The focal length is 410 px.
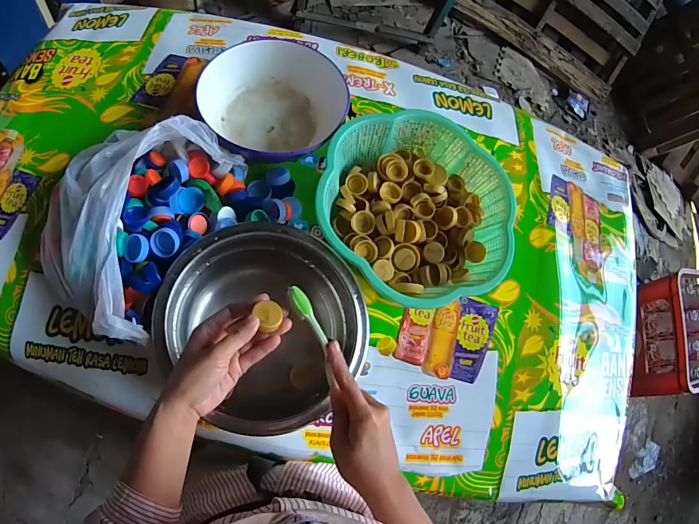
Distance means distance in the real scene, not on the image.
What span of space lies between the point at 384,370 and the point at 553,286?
0.312 m

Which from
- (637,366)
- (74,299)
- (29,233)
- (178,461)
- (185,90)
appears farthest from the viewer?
(637,366)

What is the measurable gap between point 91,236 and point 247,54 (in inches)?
14.24

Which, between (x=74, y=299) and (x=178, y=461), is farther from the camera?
(x=74, y=299)

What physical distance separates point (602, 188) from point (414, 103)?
41.4cm

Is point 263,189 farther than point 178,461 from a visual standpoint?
Yes

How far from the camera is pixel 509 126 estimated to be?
690 millimetres

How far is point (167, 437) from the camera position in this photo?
11.94 inches

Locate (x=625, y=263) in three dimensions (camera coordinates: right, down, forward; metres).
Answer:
(0.535, 0.000, 0.667)

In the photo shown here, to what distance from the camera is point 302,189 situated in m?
0.557

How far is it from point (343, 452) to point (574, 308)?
1.493 ft

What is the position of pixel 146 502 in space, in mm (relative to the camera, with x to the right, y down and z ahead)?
(-166, 207, 278)

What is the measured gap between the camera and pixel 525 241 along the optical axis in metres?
0.620

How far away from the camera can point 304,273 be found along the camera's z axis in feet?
1.614

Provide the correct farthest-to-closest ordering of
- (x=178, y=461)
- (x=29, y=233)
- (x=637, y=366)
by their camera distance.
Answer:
(x=637, y=366)
(x=29, y=233)
(x=178, y=461)

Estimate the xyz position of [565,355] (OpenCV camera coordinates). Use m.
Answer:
(0.337, 0.140, 0.564)

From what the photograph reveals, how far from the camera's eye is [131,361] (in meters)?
0.444

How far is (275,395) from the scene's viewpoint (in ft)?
1.463

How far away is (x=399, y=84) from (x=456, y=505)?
1.289 m

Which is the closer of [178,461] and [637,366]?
[178,461]

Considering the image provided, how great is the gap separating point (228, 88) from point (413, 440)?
1.814ft

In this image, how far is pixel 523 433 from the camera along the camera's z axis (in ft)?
1.704

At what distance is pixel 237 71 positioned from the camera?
1.831 feet
